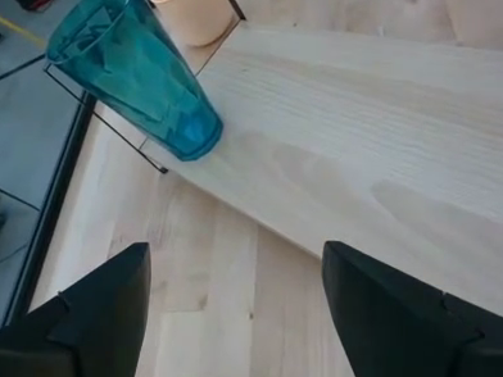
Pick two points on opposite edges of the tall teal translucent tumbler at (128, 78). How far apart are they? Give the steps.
Actual size ≈ 16.0 cm
Edge pixels: (80, 3), (180, 159)
Size in pixels = sqrt((180 - 80)^2 + (159 - 3)^2) = 185 px
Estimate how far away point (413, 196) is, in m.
0.272
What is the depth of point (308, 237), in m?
0.297
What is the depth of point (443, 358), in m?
0.062
